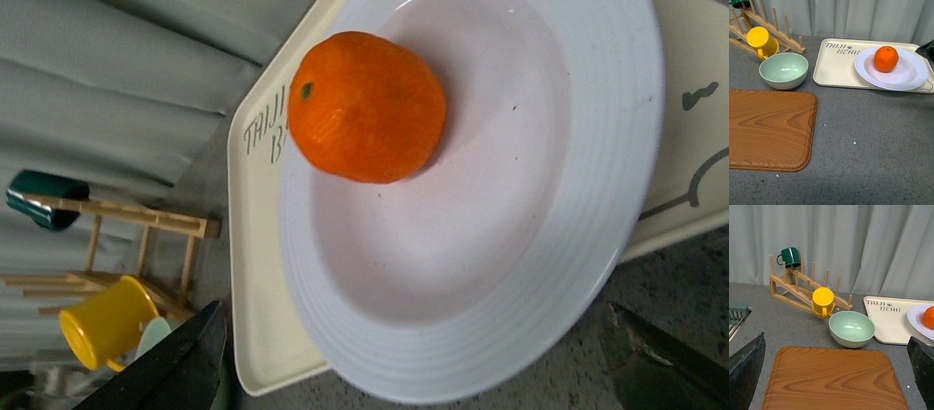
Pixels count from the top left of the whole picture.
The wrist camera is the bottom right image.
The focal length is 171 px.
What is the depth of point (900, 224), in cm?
62.6
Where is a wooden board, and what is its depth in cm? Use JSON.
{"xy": [832, 380], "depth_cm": 39.4}
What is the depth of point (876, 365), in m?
0.440
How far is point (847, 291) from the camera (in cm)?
77.2
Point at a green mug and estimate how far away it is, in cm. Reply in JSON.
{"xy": [789, 257], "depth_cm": 67.4}
